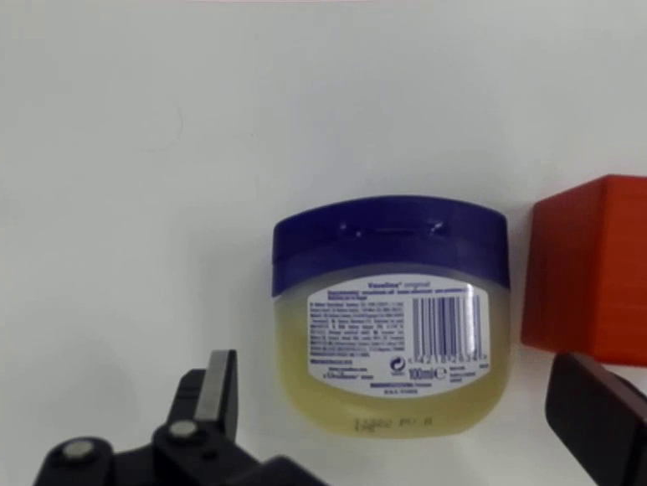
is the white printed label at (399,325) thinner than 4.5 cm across Yes
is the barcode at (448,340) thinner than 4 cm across Yes
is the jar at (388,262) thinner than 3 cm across No
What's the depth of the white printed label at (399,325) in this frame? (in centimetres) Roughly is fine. The white printed label at (399,325) sits about 16 cm away.
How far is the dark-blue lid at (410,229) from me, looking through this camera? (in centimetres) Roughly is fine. It's 16 cm away.
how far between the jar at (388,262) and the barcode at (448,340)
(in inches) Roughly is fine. They're about 1 in apart.
